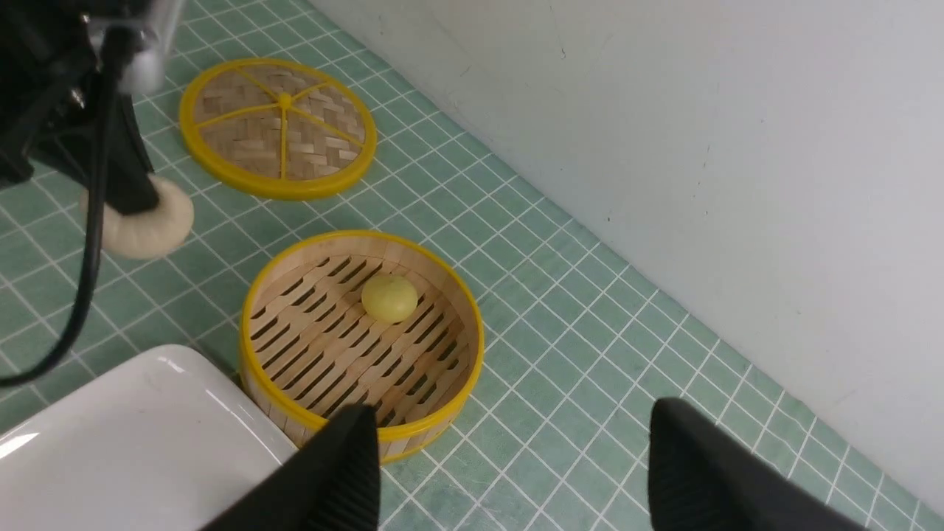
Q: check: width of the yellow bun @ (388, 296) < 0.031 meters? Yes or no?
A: no
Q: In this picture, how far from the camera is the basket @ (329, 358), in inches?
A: 24.7
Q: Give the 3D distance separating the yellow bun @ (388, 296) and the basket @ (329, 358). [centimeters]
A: 8.1
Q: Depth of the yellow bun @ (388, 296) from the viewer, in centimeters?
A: 64.8
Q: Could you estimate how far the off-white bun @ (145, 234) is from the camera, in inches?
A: 16.1
